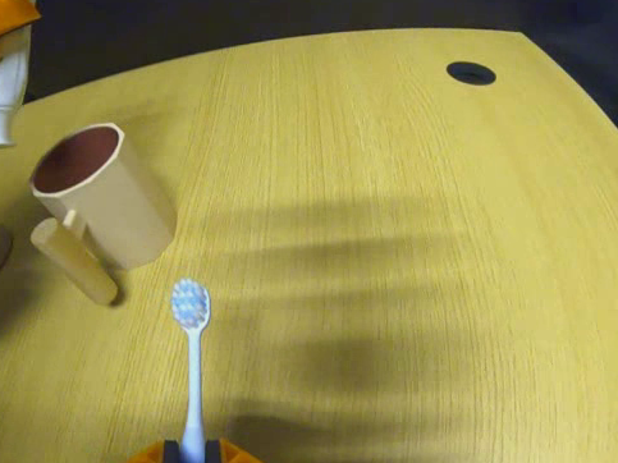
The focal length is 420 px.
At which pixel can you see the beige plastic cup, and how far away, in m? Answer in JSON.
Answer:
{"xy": [106, 197], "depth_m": 0.244}

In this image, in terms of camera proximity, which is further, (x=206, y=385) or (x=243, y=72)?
(x=243, y=72)

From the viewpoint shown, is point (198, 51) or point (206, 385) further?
point (198, 51)

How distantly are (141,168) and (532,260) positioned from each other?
11.22 inches

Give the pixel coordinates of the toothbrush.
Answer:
(191, 361)

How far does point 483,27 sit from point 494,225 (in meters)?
0.378

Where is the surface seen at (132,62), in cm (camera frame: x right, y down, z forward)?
(-22.8, -28.1, 49.8)

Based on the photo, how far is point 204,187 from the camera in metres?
0.347

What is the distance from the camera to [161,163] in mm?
383

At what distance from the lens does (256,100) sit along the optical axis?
42.4 cm

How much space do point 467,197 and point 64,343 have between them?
33.4 centimetres

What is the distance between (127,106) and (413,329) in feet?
1.494

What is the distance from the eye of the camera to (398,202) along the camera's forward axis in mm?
303

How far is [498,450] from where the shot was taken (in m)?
0.183

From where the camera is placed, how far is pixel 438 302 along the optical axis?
0.248m

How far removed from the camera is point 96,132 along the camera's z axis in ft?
0.892

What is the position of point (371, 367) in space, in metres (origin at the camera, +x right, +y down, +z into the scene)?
(0.040, 0.087, 0.227)

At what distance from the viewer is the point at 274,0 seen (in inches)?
16.92

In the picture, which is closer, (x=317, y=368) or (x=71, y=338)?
(x=317, y=368)
